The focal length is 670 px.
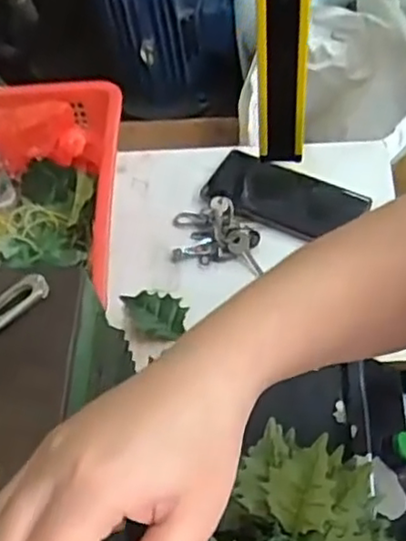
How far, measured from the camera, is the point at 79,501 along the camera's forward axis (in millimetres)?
228

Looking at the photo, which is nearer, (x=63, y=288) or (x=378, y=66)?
(x=63, y=288)

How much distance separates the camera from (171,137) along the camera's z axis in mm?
1092

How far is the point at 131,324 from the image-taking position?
623mm

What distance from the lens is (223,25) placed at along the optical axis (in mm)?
1202

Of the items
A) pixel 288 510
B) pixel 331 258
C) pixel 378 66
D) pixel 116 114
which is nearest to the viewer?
pixel 331 258

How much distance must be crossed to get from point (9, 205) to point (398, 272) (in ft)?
1.753

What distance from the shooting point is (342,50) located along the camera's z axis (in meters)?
1.104

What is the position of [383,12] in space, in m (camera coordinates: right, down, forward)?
(0.271, -0.376, 1.037)

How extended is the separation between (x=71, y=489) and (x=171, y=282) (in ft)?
1.462

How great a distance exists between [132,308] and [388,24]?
2.171 ft

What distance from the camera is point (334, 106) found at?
3.904 feet

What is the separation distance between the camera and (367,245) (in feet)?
1.152

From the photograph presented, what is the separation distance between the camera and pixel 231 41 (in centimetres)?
121.4

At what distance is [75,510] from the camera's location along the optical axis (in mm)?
227

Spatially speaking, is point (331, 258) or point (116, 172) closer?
point (331, 258)

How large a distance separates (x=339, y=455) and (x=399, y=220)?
0.193m

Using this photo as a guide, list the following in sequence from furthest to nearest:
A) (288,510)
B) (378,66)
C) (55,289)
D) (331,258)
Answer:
(378,66)
(55,289)
(288,510)
(331,258)

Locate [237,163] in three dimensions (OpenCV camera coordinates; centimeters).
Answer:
(3.9, -11.2, 74.6)

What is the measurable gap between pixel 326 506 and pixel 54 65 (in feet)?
3.850

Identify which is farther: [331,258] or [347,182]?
[347,182]

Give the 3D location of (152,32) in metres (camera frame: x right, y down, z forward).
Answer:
(-0.078, -0.391, 1.223)

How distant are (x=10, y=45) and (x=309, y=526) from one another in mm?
1230
